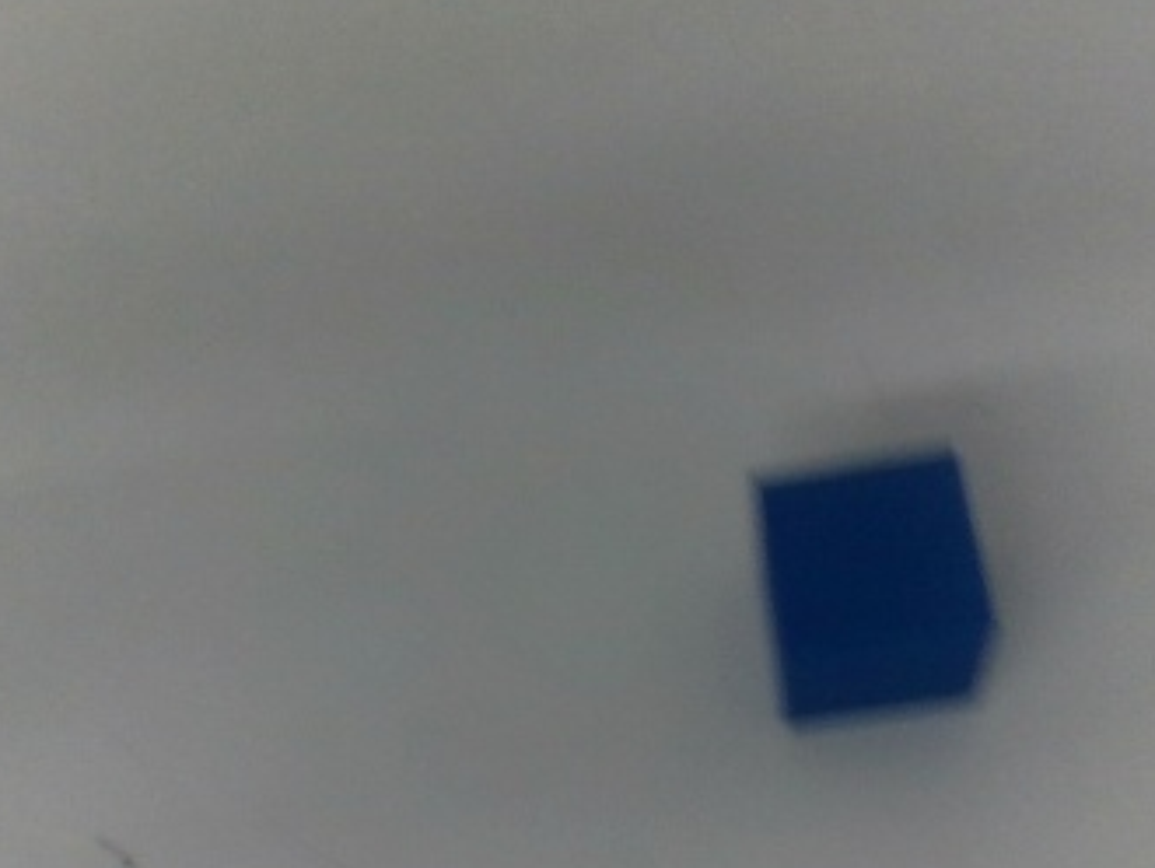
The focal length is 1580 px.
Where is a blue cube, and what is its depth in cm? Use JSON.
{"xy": [876, 589], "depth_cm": 35.6}
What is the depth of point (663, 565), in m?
0.43
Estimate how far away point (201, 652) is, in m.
0.43
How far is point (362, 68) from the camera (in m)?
0.51
